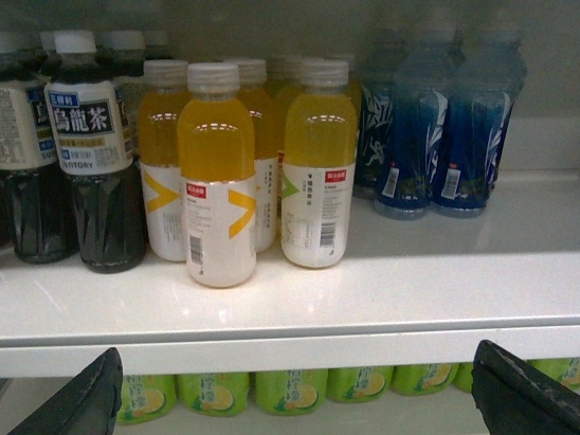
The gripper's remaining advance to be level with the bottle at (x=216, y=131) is 26 cm.
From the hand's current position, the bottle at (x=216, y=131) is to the left.
